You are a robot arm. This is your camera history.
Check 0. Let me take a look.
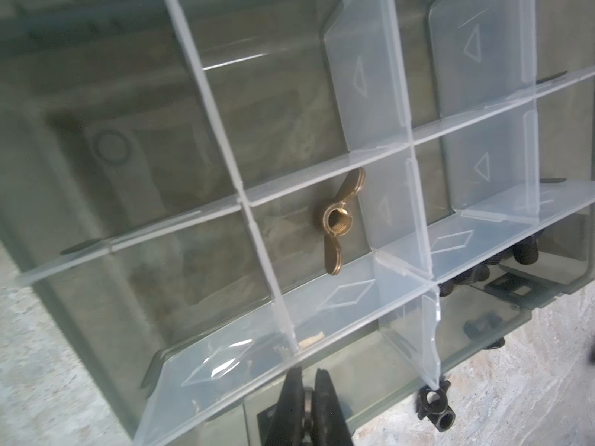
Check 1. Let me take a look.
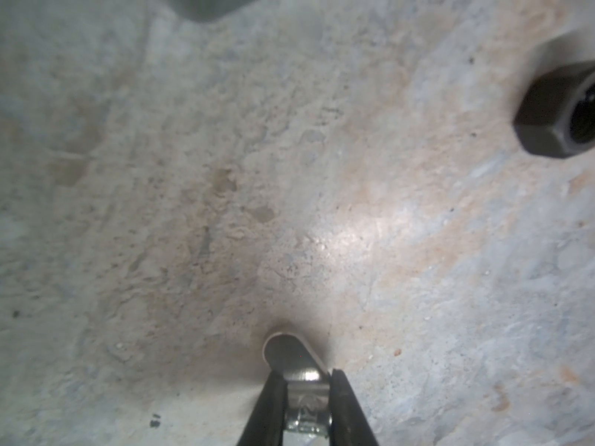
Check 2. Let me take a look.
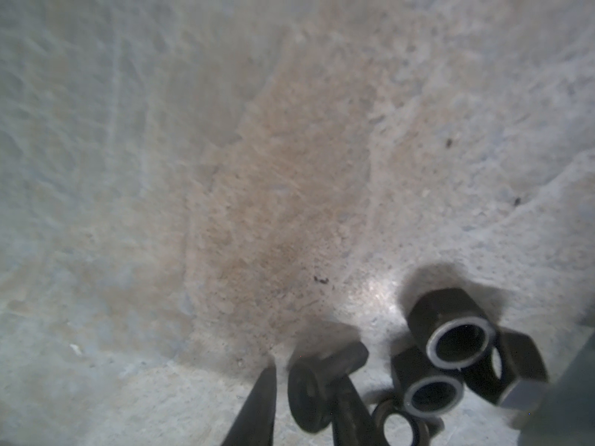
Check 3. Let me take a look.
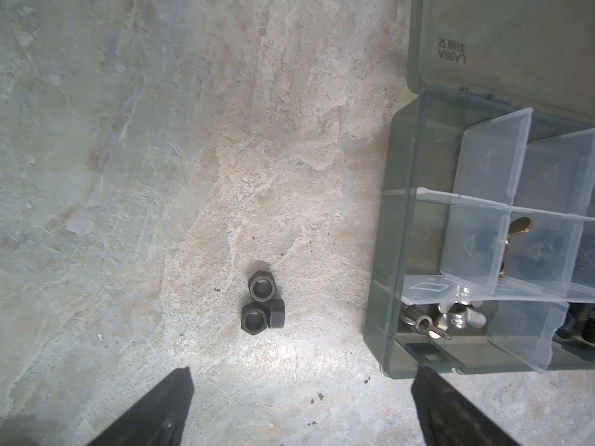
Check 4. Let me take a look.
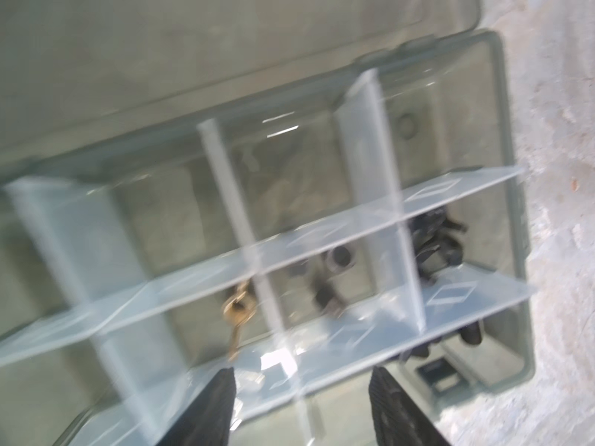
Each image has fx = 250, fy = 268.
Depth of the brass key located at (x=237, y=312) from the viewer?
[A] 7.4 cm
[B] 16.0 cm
[B]
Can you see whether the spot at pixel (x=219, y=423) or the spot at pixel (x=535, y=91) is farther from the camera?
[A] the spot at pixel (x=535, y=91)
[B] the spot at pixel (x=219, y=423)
[A]
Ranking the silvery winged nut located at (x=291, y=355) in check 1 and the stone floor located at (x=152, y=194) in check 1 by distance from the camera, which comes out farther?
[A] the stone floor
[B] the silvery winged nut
[B]
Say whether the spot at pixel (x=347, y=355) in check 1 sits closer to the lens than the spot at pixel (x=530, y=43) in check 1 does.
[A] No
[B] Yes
[A]
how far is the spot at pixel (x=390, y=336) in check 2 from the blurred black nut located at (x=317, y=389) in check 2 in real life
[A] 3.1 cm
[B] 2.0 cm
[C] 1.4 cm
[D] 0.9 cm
[A]
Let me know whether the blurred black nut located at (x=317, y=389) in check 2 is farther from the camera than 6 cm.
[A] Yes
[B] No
[A]
